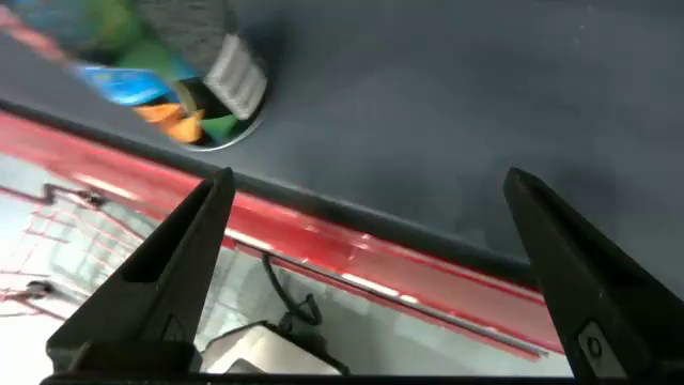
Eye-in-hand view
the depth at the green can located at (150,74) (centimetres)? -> around 13.4 centimetres
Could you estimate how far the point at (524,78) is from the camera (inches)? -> around 6.9 inches
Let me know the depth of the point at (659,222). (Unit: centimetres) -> around 14.6 centimetres
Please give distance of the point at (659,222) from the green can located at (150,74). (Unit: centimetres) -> around 21.2 centimetres
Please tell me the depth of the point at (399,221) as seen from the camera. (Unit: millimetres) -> around 163 millimetres
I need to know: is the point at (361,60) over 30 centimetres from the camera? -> nope
